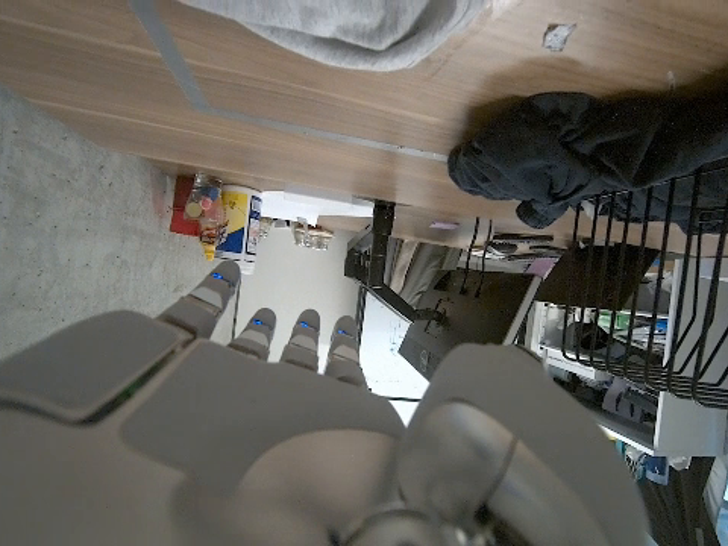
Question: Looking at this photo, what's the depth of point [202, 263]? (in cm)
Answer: 130.5 centimetres, roughly.

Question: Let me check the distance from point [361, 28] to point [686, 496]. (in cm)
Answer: That's roughly 284.9 centimetres.

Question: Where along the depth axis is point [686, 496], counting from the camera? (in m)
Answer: Roughly 1.921 metres.

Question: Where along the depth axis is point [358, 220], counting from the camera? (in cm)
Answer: Around 113.3 centimetres.

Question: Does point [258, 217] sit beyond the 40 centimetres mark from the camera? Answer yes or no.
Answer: yes

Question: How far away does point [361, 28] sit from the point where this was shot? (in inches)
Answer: About 6.5 inches from the camera.

